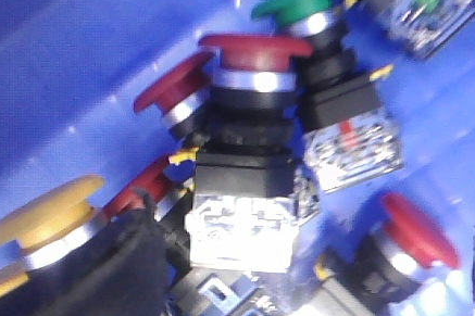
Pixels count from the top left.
The physical length of the red button at (415, 231) comes to roughly 3.5 cm.
In camera coordinates, the red button at (415, 231) has a depth of 19.4 cm.
